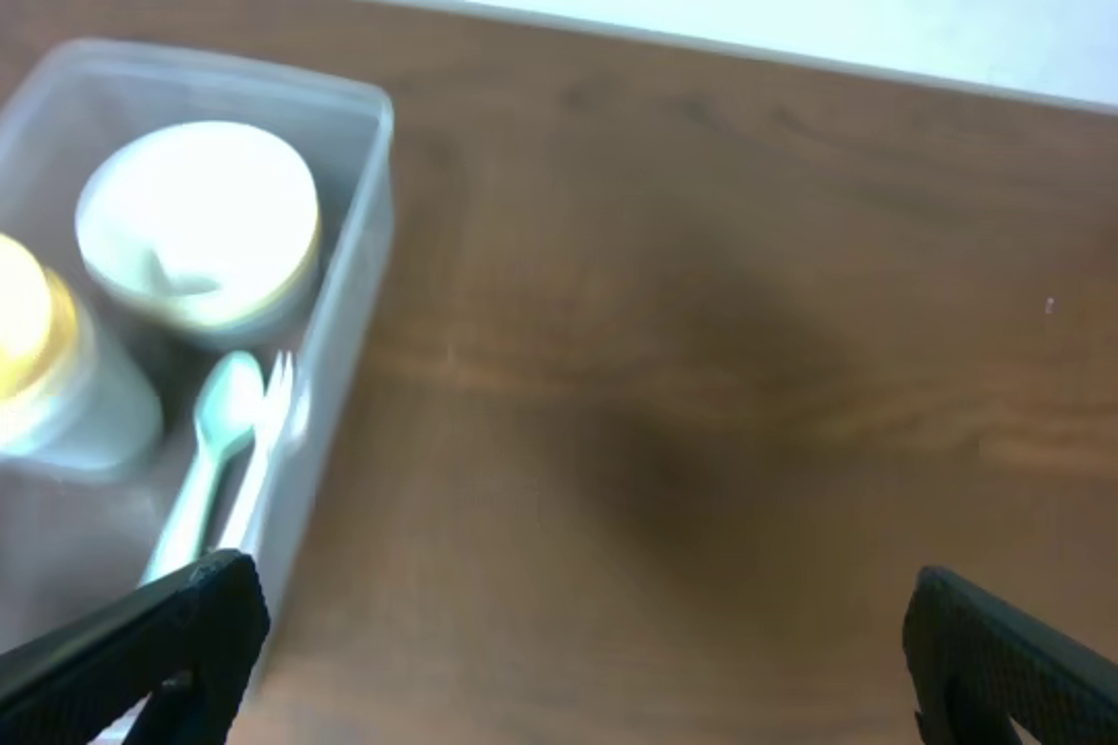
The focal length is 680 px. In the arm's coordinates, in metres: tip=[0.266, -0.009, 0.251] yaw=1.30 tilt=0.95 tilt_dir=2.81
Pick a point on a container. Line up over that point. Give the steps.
Container: at (44, 557)
Spot straight below the gripper: (532, 712)
Error right in the image ≈ -0.243 m
Error up in the image ≈ 0.064 m
Image right, in the arm's axes = (cos(yaw), sin(yaw)) = (cos(1.30), sin(1.30)) = (0.267, 0.964)
Image up, in the arm's axes = (-sin(yaw), cos(yaw)) = (-0.964, 0.267)
Move = error right · image right + error up · image up = -0.243 · (0.267, 0.964) + 0.064 · (-0.964, 0.267) = (-0.127, -0.217) m
New position = tip + move = (0.266, -0.009) + (-0.127, -0.217) = (0.139, -0.226) m
Length of the move = √((-0.127)² + (-0.217)²) = 0.251 m
Already lined up (within 0.02 m)? 0.251 ≥ 0.02, so no
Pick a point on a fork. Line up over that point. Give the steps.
Fork: at (270, 424)
Spot straight below the gripper: (532, 712)
Error right in the image ≈ -0.148 m
Error up in the image ≈ 0.137 m
Image right, in the arm's axes = (cos(yaw), sin(yaw)) = (cos(1.30), sin(1.30)) = (0.267, 0.964)
Image up, in the arm's axes = (-sin(yaw), cos(yaw)) = (-0.964, 0.267)
Move = error right · image right + error up · image up = -0.148 · (0.267, 0.964) + 0.137 · (-0.964, 0.267) = (-0.172, -0.106) m
New position = tip + move = (0.266, -0.009) + (-0.172, -0.106) = (0.094, -0.115) m
Length of the move = √((-0.172)² + (-0.106)²) = 0.202 m
Already lined up (within 0.02 m)? 0.202 ≥ 0.02, so no
